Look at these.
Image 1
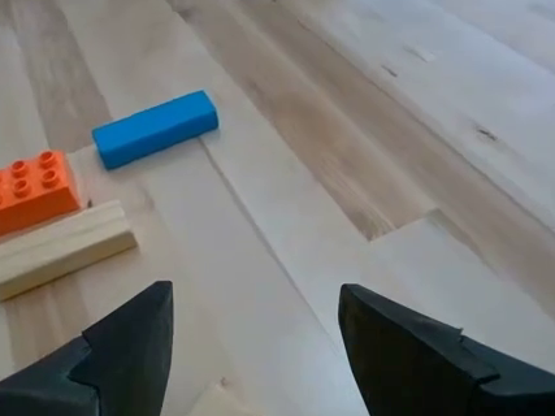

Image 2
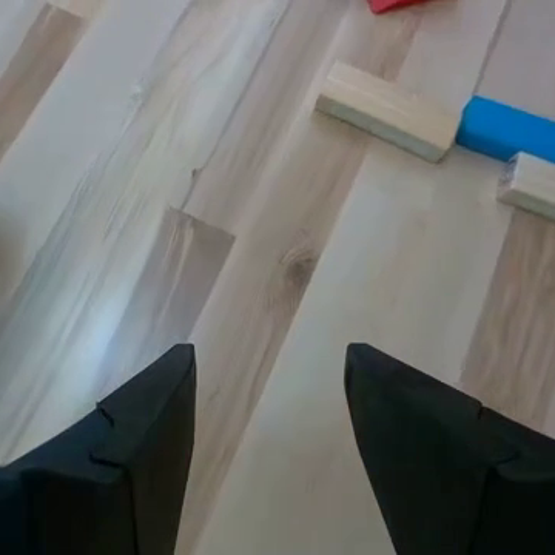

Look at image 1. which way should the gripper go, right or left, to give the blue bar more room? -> Right.
